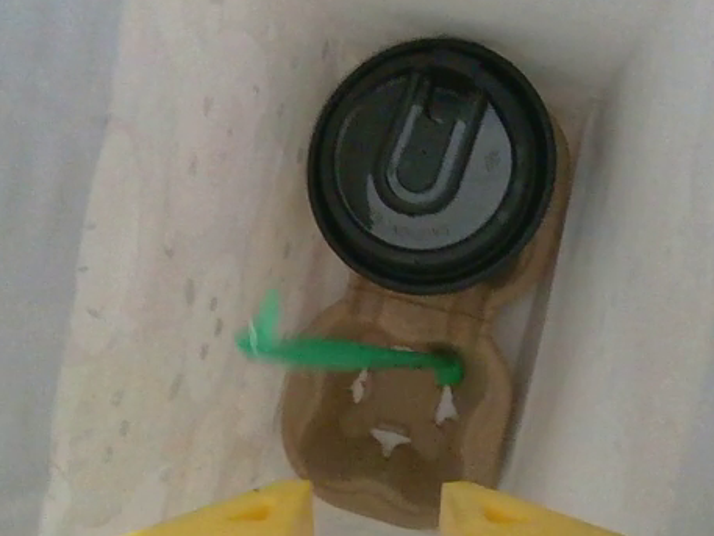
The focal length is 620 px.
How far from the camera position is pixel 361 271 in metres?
0.216

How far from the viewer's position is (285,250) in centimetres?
25.0

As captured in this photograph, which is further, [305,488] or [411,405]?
[411,405]

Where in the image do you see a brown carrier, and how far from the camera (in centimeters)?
(396, 453), 31.2 centimeters

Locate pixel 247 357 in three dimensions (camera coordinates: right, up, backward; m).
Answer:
(-0.042, -0.035, -0.237)

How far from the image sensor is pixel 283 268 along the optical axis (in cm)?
25.5

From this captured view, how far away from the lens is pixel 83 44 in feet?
0.374

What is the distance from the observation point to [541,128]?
204mm

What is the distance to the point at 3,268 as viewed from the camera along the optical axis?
4.24 inches

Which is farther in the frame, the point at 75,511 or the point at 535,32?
the point at 535,32

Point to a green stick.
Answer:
(341, 358)

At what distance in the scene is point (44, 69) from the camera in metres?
0.106

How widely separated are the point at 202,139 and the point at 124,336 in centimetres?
5.5

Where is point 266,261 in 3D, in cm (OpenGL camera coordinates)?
(-3.4, 0.2, -23.3)

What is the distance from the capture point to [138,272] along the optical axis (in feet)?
0.494

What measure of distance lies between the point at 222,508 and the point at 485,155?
6.17 inches

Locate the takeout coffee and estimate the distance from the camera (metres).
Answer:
(435,188), 0.208 metres

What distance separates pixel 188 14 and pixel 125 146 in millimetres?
35

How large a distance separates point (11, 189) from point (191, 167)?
0.202ft

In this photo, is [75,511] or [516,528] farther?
[75,511]

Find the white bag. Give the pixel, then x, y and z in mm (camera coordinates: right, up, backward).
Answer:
[169,227], at (-48, 10, -160)
